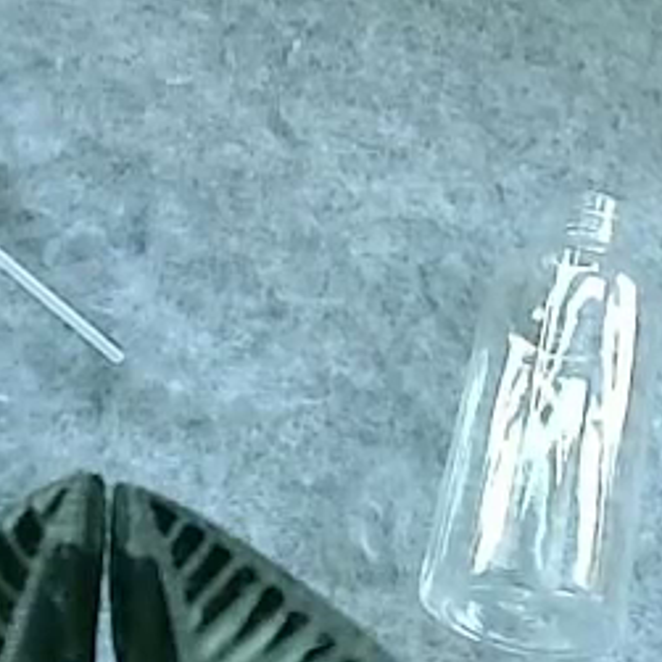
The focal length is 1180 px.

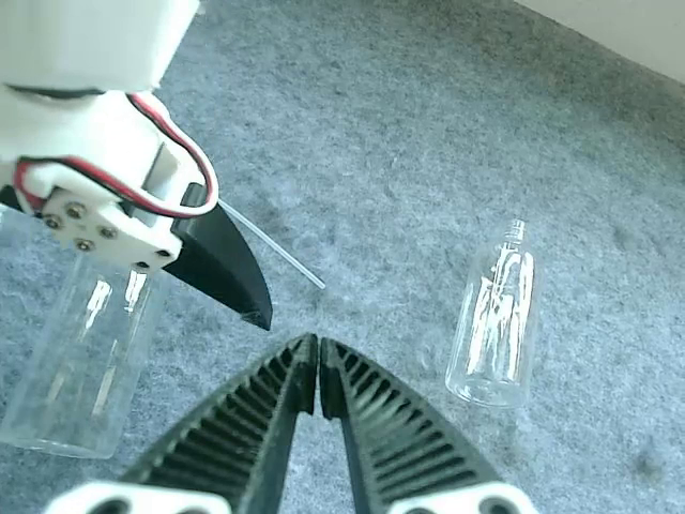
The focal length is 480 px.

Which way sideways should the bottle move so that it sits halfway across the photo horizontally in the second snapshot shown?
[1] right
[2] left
2
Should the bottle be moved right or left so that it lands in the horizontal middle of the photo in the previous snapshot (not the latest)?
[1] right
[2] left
2
